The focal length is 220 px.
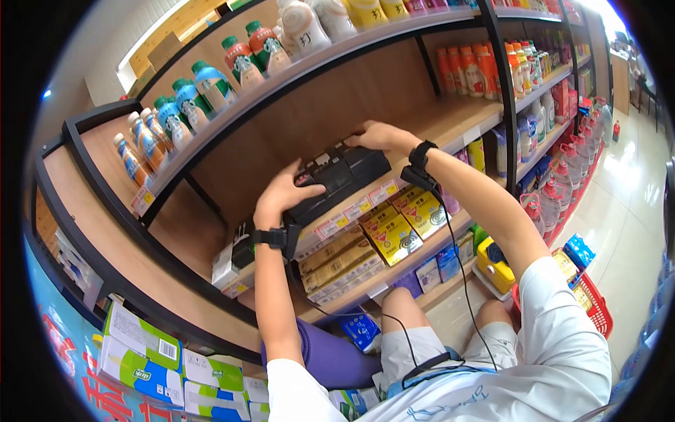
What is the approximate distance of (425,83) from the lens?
0.733m

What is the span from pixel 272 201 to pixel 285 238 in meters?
0.075

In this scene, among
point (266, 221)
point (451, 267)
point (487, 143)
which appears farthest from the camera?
point (451, 267)

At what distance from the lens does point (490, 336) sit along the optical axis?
1.719 feet

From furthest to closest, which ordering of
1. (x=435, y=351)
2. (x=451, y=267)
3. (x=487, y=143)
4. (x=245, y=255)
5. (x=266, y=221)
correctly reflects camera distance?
(x=451, y=267)
(x=487, y=143)
(x=435, y=351)
(x=245, y=255)
(x=266, y=221)

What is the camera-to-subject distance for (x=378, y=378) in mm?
643

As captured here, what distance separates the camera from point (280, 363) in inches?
10.88

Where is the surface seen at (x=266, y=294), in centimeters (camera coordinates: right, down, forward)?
(-15.1, 14.6, 33.9)

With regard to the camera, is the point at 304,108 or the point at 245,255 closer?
the point at 245,255

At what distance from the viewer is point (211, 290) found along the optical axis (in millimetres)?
468

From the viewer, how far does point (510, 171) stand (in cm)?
63.2

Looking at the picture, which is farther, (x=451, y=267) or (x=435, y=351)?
(x=451, y=267)

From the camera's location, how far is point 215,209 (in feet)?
2.320

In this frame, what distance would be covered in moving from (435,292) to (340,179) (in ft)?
2.402

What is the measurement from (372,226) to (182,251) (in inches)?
24.72

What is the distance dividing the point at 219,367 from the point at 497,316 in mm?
932

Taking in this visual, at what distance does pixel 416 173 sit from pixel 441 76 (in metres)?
0.630

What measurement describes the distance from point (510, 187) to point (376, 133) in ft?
2.017

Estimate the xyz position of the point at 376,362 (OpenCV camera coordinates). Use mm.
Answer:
(97, 627, 734)

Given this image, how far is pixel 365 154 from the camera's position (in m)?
0.488

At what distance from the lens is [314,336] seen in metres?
0.503

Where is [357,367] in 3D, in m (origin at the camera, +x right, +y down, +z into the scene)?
(0.015, 0.541, 0.610)

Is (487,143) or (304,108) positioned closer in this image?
(304,108)
